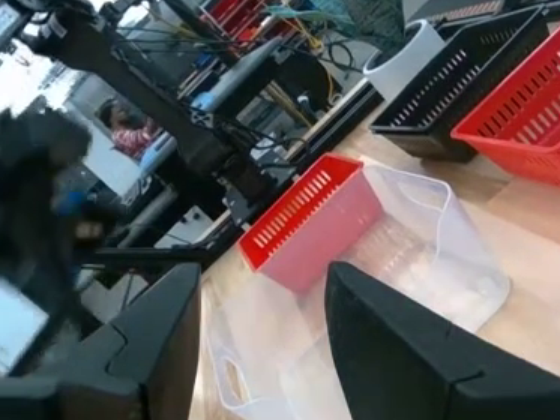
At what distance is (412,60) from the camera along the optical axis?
2.082 feet

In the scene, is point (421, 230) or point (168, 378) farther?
point (421, 230)

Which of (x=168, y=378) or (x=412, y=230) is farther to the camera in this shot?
(x=412, y=230)

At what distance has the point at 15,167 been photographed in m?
0.33

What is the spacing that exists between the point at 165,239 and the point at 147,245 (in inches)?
2.02

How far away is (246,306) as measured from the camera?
20.77 inches

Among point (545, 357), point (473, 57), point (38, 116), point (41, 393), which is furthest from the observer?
point (473, 57)

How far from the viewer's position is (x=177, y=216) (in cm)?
130.9

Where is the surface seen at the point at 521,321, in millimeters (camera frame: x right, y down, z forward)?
(138, 65, 301)

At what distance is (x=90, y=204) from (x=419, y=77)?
37.5cm

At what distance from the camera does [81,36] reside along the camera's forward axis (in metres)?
0.61

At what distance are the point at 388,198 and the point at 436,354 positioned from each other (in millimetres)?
408

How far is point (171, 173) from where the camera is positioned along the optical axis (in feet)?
4.12

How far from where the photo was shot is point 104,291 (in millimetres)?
1220

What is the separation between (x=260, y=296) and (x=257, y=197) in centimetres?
29.7

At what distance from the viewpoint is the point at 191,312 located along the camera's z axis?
0.287ft

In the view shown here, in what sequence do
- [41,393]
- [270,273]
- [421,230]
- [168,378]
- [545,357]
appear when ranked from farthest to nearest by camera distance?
[270,273] → [421,230] → [545,357] → [168,378] → [41,393]

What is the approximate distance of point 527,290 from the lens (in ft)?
1.03

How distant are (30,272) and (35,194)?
0.06 m

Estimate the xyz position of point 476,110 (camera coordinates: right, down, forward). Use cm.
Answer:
(15.6, -8.1, 41.1)

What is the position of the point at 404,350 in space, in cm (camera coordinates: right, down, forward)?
(1.7, 2.0, 7.1)

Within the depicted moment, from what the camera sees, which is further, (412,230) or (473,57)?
(473,57)

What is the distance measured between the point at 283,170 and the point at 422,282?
451mm
